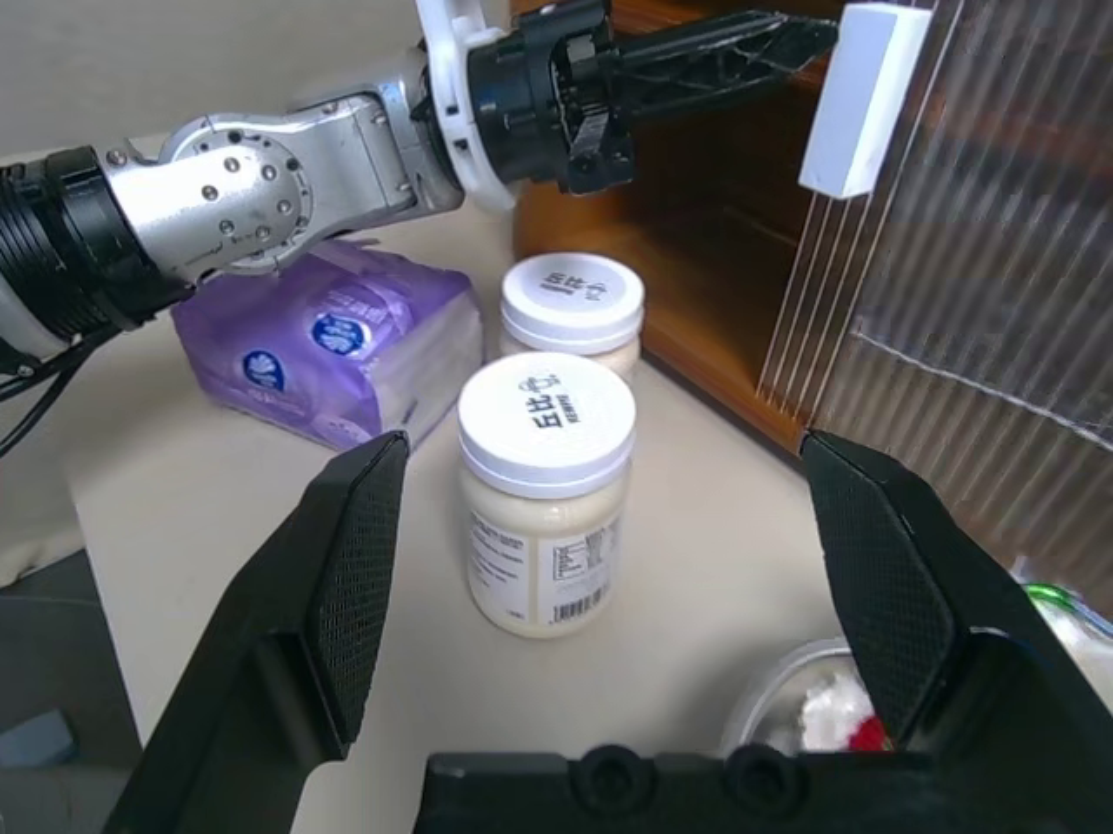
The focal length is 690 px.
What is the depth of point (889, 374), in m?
0.27
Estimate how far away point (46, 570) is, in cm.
109.8
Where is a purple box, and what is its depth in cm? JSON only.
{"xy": [333, 339], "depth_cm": 30.1}
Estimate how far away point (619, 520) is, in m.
0.24
